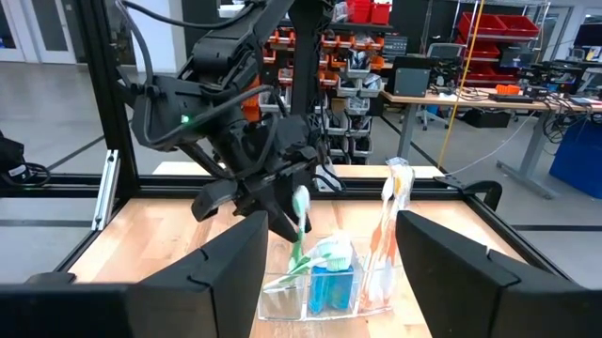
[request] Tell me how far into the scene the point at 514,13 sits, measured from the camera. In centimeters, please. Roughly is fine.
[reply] Looks like 459 centimeters.
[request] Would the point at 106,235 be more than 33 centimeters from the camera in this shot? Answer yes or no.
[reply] Yes.
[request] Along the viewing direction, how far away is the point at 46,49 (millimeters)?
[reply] Roughly 4908 millimeters from the viewpoint.
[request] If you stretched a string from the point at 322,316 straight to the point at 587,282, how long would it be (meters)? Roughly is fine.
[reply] That's roughly 2.04 meters.
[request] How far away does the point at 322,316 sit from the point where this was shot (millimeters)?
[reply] The camera is 380 millimeters from the point at 322,316.
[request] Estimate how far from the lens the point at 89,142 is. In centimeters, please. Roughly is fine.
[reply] 296 centimeters, roughly.
